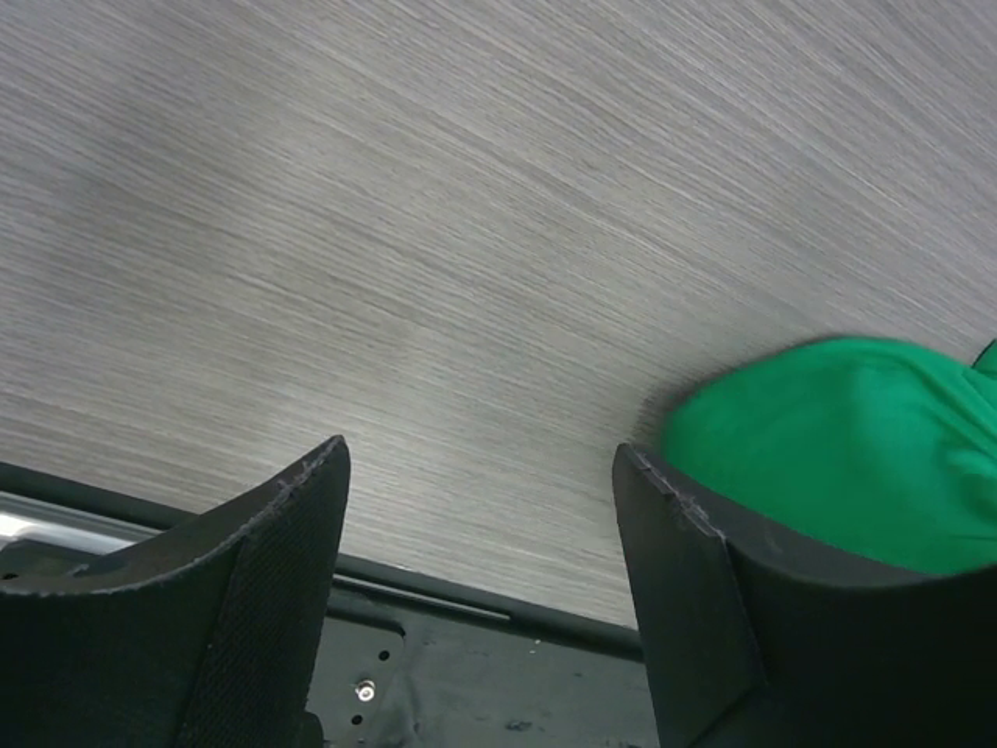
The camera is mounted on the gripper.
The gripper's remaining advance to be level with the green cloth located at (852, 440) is 14.0 cm.
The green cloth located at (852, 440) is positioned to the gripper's right.
